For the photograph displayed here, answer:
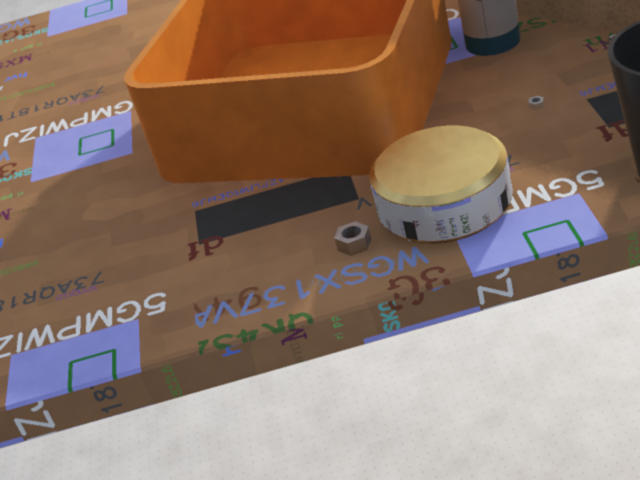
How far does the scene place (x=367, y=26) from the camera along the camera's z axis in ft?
2.955

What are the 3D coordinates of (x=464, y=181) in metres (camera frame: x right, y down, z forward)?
(0.085, -0.034, 0.649)

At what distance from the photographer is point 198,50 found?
0.872m

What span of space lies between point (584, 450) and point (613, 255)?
2.367 ft

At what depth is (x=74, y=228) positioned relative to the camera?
2.544 feet

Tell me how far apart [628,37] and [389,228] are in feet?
0.592

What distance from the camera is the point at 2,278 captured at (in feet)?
2.444

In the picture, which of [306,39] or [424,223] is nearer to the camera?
[424,223]

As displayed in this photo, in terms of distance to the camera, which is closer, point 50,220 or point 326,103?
point 326,103

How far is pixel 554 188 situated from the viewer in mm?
684

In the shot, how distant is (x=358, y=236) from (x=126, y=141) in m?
0.268

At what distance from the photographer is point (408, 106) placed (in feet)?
2.429

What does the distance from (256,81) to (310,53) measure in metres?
0.194

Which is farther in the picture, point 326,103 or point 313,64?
point 313,64

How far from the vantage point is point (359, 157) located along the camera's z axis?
0.737 metres

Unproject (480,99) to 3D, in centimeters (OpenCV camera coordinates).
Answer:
(11.5, -10.0, 79.0)

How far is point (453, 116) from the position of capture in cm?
78.0
